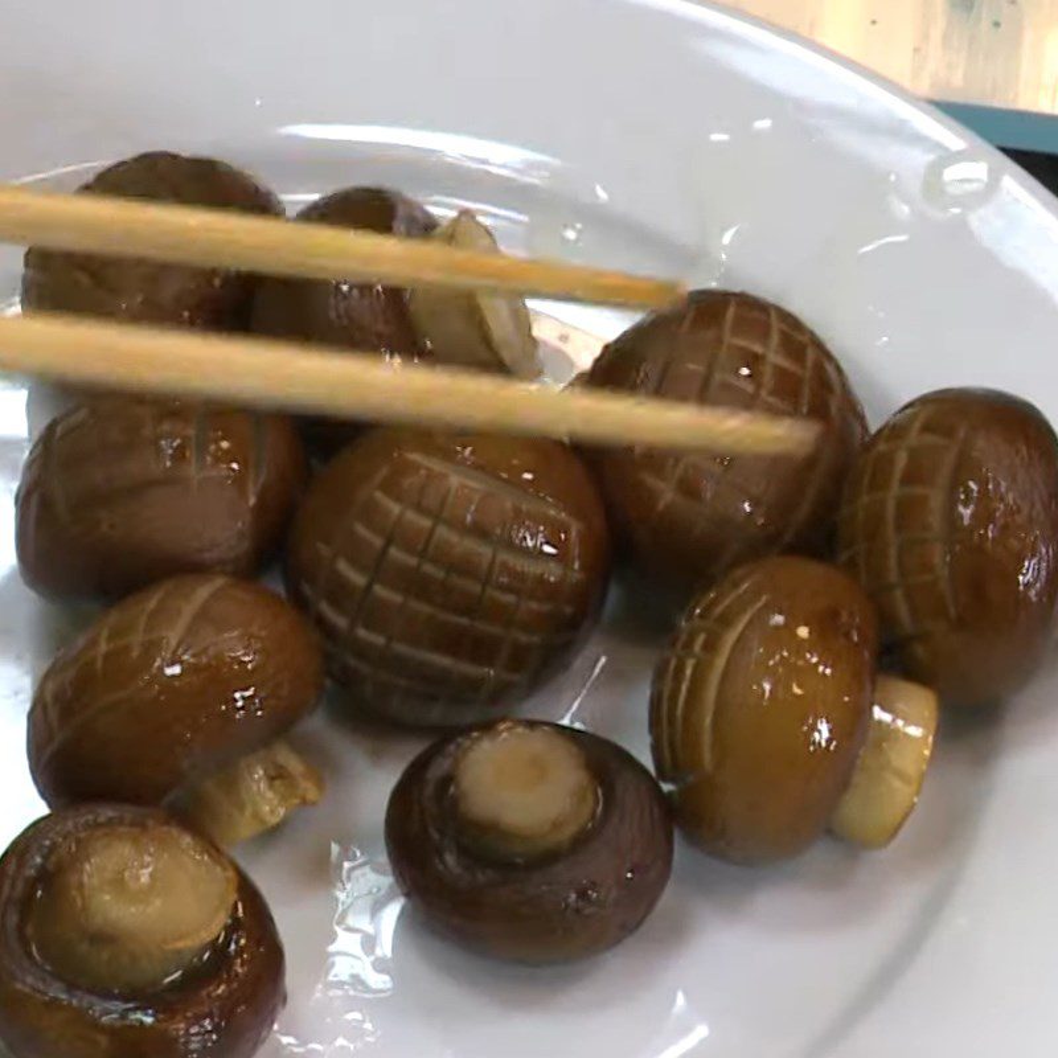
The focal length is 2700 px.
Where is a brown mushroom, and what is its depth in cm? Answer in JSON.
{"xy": [447, 570], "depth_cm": 30.6}
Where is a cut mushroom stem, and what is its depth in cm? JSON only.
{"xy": [131, 906], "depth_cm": 27.2}
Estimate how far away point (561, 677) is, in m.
0.33
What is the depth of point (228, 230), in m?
0.27
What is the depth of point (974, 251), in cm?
35.2
